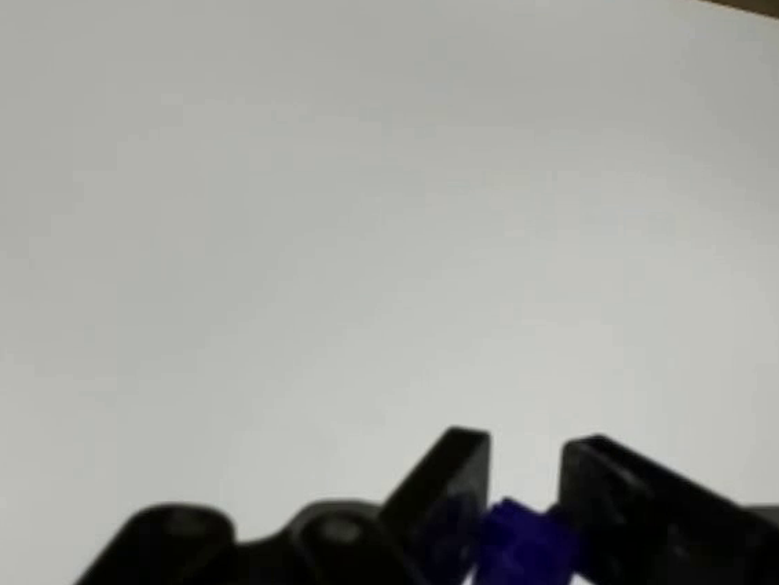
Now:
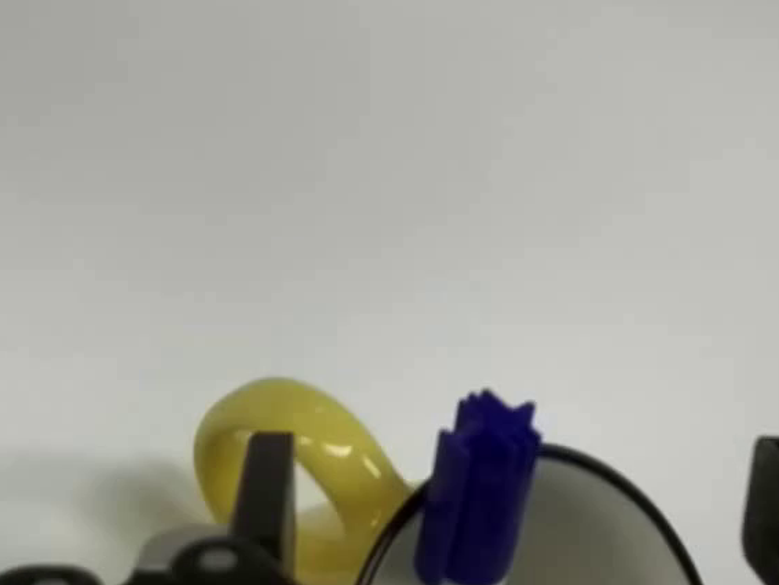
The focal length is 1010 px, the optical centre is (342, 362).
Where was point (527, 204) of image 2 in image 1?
[430, 394]
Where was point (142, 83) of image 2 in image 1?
[94, 368]
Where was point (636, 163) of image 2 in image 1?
[516, 334]
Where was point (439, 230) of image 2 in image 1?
[360, 436]
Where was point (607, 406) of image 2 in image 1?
hidden
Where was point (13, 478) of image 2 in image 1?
out of view
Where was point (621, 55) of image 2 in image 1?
[489, 242]
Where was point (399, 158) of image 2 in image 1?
[318, 381]
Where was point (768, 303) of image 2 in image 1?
[645, 431]
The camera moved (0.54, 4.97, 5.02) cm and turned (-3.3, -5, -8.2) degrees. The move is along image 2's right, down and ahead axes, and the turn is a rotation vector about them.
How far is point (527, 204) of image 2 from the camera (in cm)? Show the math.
Match in image 1: (430, 394)
Lens distortion: small
Corrected for the turn = (430, 394) rotated by (3.3, 5, 8.2) degrees = (518, 355)
Disparity in y = 355 - 204 = 151 px
Pixels from centre = 355 - 362 = -7 px
Depth = (focal length * move down - pixels from centre * move ahead) / disparity = (1010 * 4.97 - (-7) * 5.02) / 151 = (5019.7 - (-35.14)) / 151 = 5054.84 / 151 = 33.5 cm
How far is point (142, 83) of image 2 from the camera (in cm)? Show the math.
Match in image 1: (94, 368)
Lens distortion: small
Corrected for the turn = (94, 368) rotated by (3.3, 5, 8.2) degrees = (191, 282)
Disparity in y = 282 - 83 = 199 px
Pixels from centre = 282 - 362 = -80 px
Depth = (focal length * move down - pixels from centre * move ahead) / disparity = (1010 * 4.97 - (-80) * 5.02) / 199 = (5019.7 - (-401.6)) / 199 = 5421.3 / 199 = 27.2 cm
